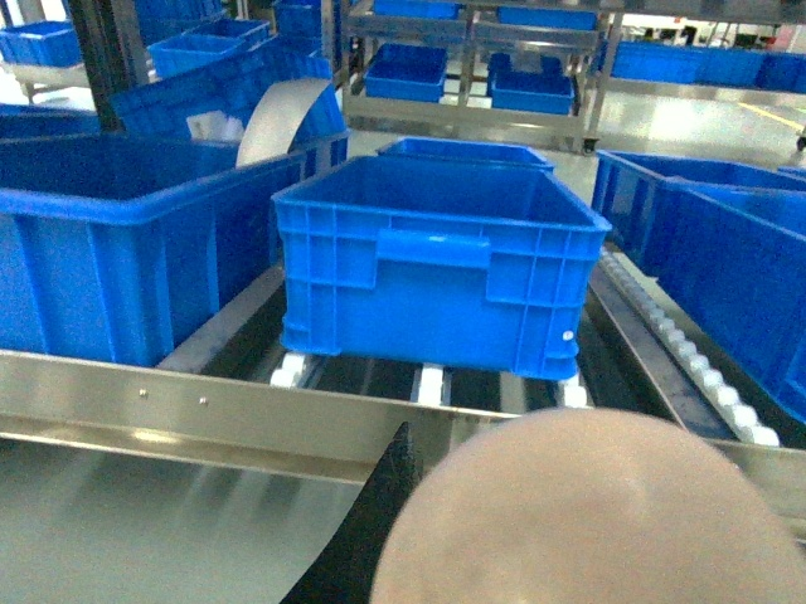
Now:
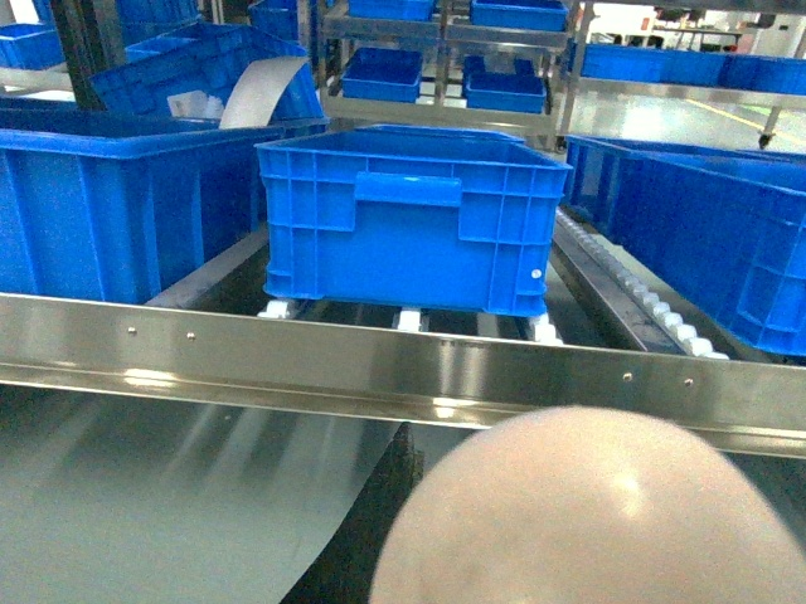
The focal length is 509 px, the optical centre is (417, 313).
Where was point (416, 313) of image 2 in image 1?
[438, 371]
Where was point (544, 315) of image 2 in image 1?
[575, 376]
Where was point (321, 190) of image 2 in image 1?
[341, 246]
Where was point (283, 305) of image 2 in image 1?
[300, 358]
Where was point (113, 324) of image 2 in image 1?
[124, 386]
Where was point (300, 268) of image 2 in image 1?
[318, 323]
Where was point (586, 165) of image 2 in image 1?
[617, 185]
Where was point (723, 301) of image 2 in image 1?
[770, 363]
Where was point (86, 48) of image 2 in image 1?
[106, 61]
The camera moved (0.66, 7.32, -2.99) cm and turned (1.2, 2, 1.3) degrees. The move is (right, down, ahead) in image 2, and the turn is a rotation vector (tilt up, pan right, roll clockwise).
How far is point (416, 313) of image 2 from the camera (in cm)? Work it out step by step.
Match in image 1: (438, 371)
Lens distortion: small
Without the rotation = (438, 371) rotated by (-1.2, -2, -1.3) degrees = (422, 381)
Disparity in y = 381 - 313 = 68 px
Pixels from centre = 381 - 313 = 68 px
Depth = (focal length × move down - pixels from centre × move ahead) / disparity = (509 × 7.32 - 68 × (-2.99)) / 68 = (3725.88 - (-203.32)) / 68 = 3929.2 / 68 = 57.8 cm
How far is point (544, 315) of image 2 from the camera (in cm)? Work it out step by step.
Match in image 1: (575, 376)
Lens distortion: small
Without the rotation = (575, 376) rotated by (-1.2, -2, -1.3) degrees = (558, 383)
Disparity in y = 383 - 315 = 68 px
Pixels from centre = 383 - 313 = 70 px
Depth = (focal length × move down - pixels from centre × move ahead) / disparity = (509 × 7.32 - 70 × (-2.99)) / 68 = (3725.88 - (-209.3)) / 68 = 3935.18 / 68 = 57.9 cm
